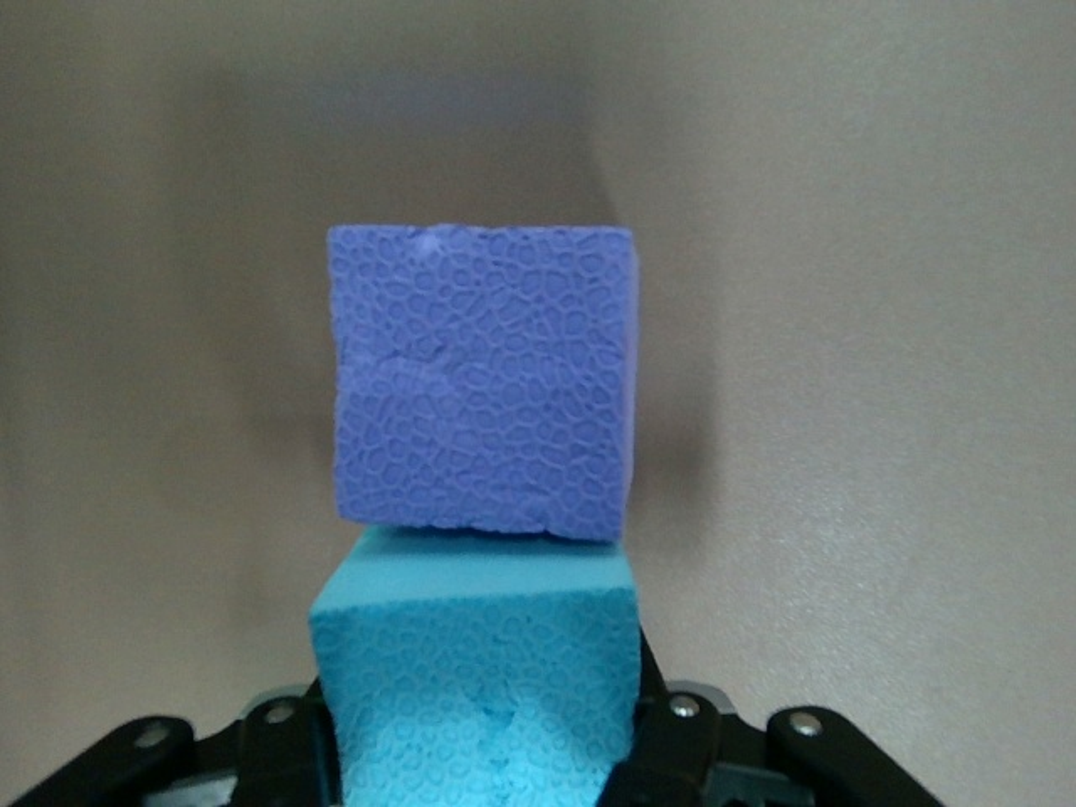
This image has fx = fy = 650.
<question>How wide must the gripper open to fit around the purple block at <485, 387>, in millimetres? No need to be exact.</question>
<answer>54</answer>
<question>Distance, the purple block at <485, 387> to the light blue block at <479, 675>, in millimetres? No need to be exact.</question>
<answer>53</answer>
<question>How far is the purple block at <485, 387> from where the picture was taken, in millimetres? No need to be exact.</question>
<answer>115</answer>
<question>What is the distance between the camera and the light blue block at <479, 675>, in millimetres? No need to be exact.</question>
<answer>119</answer>
